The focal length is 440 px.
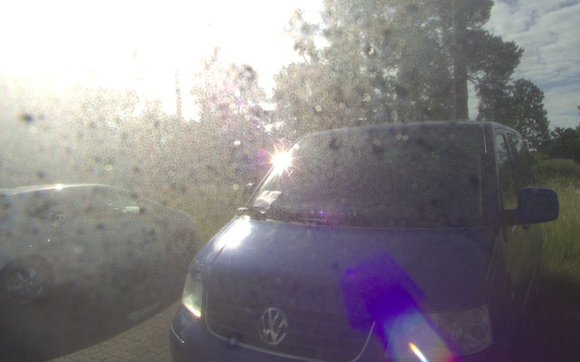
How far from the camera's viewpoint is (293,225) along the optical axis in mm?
2639

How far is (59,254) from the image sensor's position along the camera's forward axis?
5.81m

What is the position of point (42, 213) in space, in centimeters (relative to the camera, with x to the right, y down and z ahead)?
(-319, 40, 575)

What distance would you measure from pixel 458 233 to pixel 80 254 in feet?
17.7

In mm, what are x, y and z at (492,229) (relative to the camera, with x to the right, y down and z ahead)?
(1056, 240, 2272)

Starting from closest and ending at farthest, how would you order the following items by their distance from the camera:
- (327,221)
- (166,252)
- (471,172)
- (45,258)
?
(327,221) → (471,172) → (45,258) → (166,252)

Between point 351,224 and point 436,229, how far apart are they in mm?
480

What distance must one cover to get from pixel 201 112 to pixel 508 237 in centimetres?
6647

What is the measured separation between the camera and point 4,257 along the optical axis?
17.2 feet

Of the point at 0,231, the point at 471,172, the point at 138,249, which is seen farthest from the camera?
the point at 138,249

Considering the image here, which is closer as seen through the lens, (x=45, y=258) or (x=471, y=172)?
(x=471, y=172)

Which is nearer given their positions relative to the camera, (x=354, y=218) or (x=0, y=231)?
(x=354, y=218)

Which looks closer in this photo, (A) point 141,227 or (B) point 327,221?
(B) point 327,221

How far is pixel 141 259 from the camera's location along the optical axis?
271 inches

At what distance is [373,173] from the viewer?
3974 mm

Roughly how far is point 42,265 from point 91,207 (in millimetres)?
1000

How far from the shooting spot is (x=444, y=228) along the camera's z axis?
2296 mm

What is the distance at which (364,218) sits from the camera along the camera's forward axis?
2.46 meters

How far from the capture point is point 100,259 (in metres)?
6.29

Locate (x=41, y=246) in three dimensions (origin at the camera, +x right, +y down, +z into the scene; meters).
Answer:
(-3.13, 0.79, 5.62)

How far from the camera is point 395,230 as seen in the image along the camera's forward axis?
2.37 meters

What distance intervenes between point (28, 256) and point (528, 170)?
19.3ft

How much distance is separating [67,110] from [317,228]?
37476 mm
